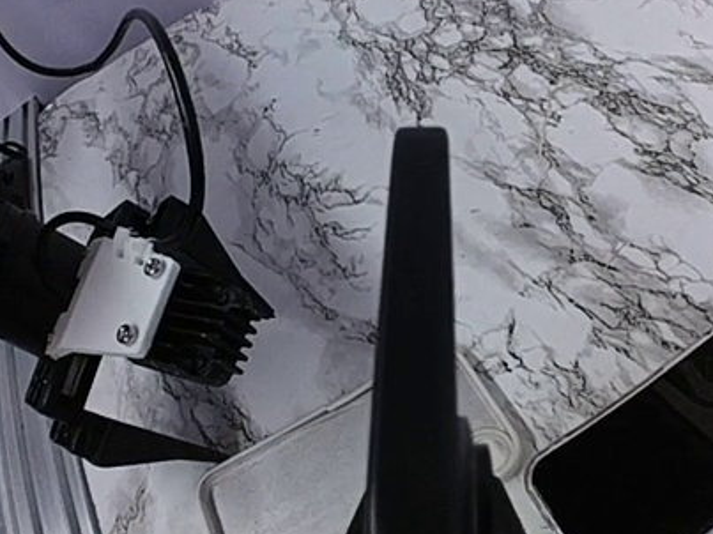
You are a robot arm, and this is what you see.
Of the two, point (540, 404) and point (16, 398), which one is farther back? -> point (16, 398)
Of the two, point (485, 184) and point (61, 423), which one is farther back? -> point (485, 184)
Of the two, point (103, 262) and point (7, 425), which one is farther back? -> point (7, 425)
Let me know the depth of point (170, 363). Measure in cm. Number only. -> 19.8
